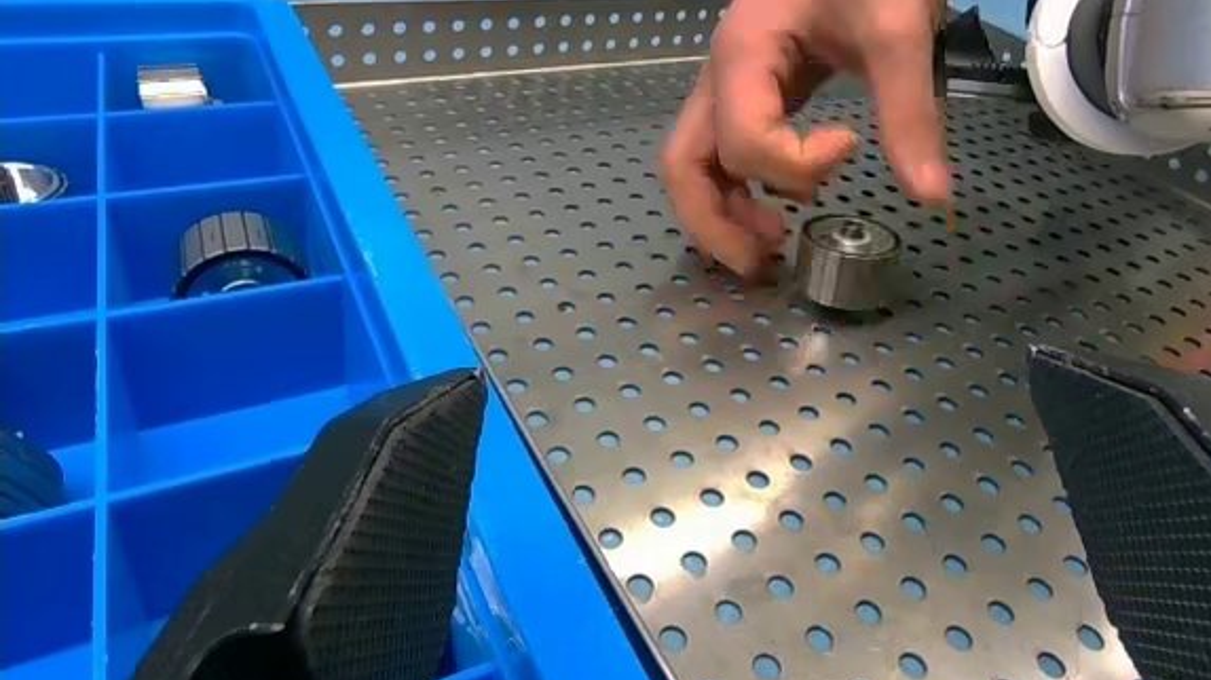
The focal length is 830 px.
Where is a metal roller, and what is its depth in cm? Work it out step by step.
Location: (848, 254)
Endpoints: (797, 255), (897, 270)
Apparent size = √((897 − 797)² + (270 − 255)²) = 101 px
Actual size ≈ 4.0 cm
Depth = focal length × actual size ÷ apparent size = 830 × 4.0 ÷ 101 = 32.9 cm
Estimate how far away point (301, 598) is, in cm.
6.1
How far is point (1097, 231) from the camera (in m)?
0.419
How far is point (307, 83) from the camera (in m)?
0.256
